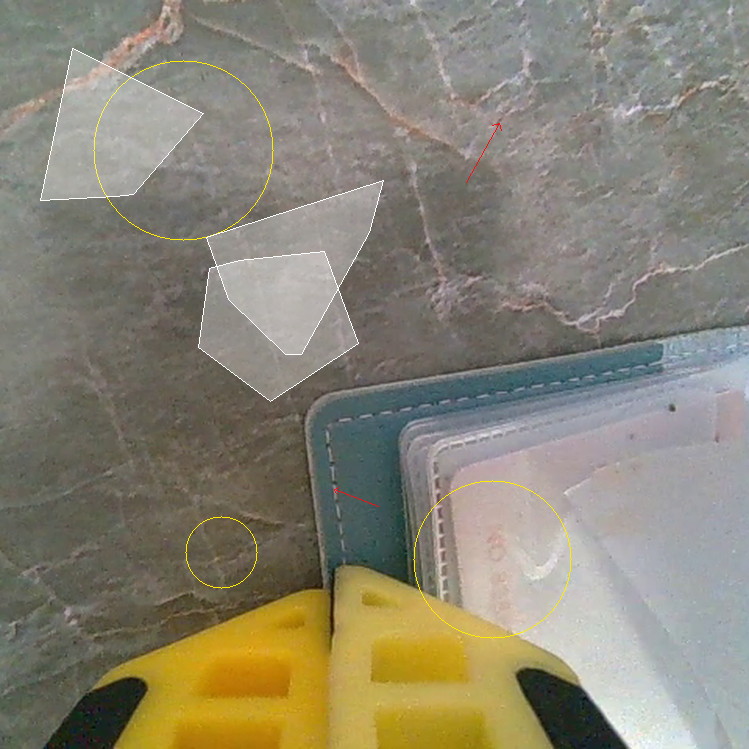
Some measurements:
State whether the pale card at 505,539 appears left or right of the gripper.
From what I can see, right.

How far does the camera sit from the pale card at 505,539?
Roughly 9 centimetres.

